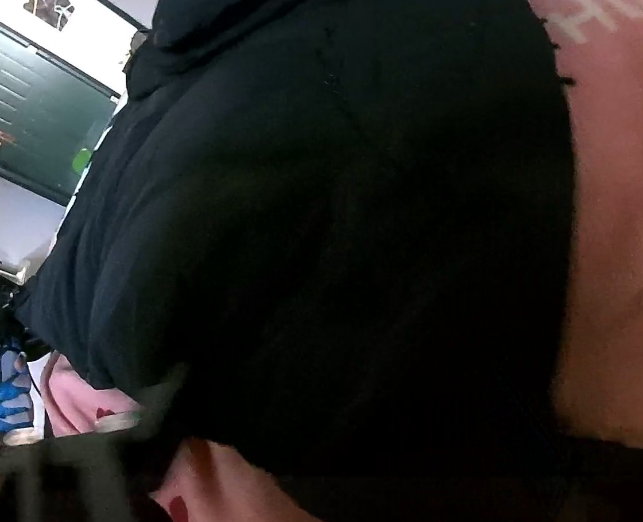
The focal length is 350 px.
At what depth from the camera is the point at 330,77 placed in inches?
5.18

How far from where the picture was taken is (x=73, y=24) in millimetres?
1940

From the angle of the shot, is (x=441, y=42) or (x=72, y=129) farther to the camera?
(x=72, y=129)

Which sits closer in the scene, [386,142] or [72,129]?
[386,142]

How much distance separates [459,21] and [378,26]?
0.132 ft

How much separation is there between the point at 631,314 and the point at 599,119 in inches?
2.49

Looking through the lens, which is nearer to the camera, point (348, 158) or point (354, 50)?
point (348, 158)

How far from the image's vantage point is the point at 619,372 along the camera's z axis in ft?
0.206

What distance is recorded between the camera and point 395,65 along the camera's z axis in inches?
4.41

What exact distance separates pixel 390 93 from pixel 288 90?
0.172ft

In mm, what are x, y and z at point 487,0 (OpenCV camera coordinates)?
(67, -106, 103)

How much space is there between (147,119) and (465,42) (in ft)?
0.862

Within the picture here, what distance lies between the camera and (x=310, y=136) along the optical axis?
0.384ft

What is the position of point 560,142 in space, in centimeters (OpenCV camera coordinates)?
(6.8, -3.4, 8.0)

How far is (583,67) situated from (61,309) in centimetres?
32.8

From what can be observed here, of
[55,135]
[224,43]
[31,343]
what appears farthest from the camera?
[55,135]

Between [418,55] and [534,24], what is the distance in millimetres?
47

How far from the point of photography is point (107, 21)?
2.114 m

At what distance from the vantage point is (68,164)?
162.2 centimetres

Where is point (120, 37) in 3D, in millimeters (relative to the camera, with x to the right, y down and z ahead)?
(-1766, -1936, 2262)

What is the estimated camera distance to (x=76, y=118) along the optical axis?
64.99 inches

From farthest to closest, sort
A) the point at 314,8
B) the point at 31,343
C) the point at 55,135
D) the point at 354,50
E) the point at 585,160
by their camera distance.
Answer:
1. the point at 55,135
2. the point at 31,343
3. the point at 314,8
4. the point at 354,50
5. the point at 585,160

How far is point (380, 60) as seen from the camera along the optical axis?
0.118 meters
